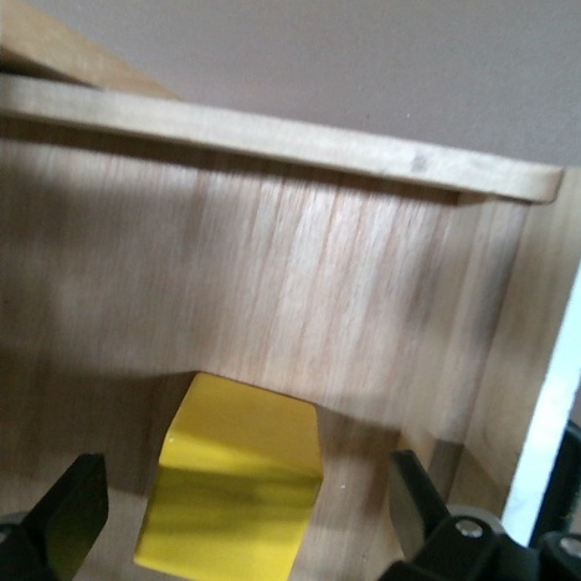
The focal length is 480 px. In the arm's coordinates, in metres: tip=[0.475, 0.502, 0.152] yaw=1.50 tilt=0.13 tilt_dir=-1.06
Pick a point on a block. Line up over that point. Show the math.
Block: pixel (232, 494)
Going straight down, the gripper lands at: (248, 459)
Gap right in the picture: about -0.001 m
Gap up in the picture: about 0.002 m
Picture right, in the arm's axes = (cos(yaw), sin(yaw)) = (cos(1.50), sin(1.50)) = (0.071, 0.997)
Picture up, in the arm's axes = (-sin(yaw), cos(yaw)) = (-0.997, 0.071)
Move = gap right * picture right + gap up * picture up = -0.001 * (0.071, 0.997) + 0.002 * (-0.997, 0.071) = (-0.002, -0.001) m
Goal = tip + move = (0.475, 0.502) + (-0.002, -0.001) = (0.473, 0.501) m
Distance to move = sqrt((-0.002)^2 + (-0.001)^2) = 0.002 m
Lined up to begin with (within 0.02 m)? 0.002 < 0.02, so yes
